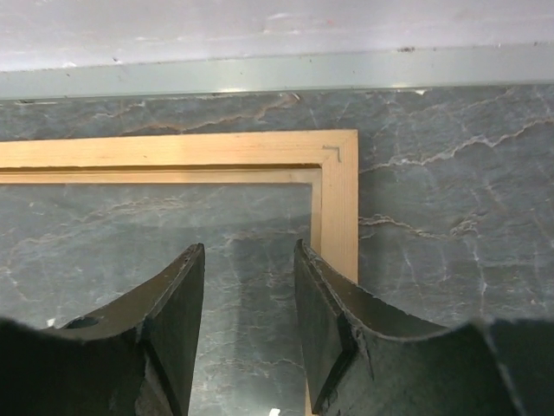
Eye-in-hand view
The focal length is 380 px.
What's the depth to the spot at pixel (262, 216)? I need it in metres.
About 0.178m.
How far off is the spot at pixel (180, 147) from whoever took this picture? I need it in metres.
About 0.171m.
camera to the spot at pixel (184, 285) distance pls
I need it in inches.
About 3.9in.
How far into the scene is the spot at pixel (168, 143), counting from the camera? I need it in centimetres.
About 17.2cm.
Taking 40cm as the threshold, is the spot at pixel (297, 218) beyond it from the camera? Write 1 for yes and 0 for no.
0
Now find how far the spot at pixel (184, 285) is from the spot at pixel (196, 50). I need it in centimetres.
About 15.6cm.
